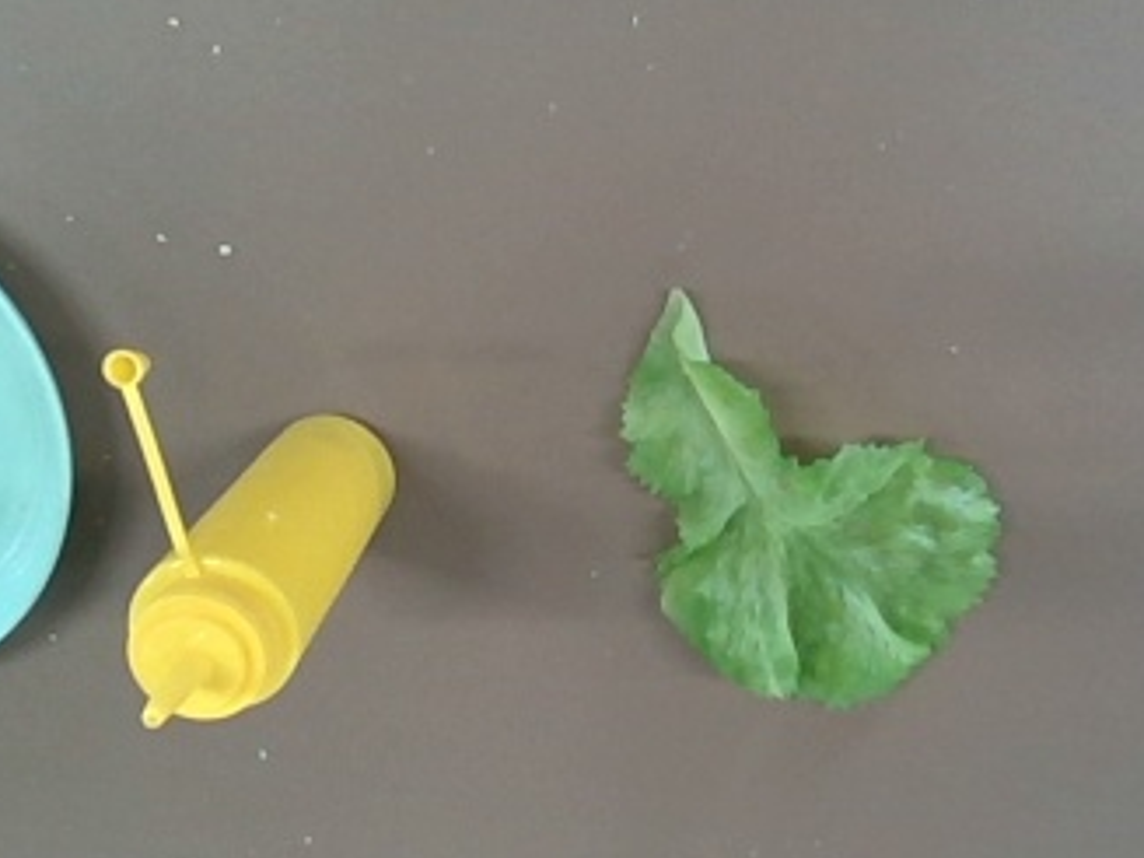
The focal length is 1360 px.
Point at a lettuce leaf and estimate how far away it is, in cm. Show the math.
Pixel: (823, 579)
Edges: (623, 434), (949, 633)
Apparent span = sqrt((949 - 623)**2 + (633 - 434)**2) = 382 px
True span ~ 14.5 cm
Distance from the camera = focal length * true span / apparent span = 1360 * 14.5 / 382 = 51.6 cm
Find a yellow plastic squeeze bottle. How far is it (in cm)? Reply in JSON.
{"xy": [222, 614], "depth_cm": 35.9}
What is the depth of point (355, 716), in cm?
53.7
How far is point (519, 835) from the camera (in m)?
0.553
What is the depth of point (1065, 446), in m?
0.494
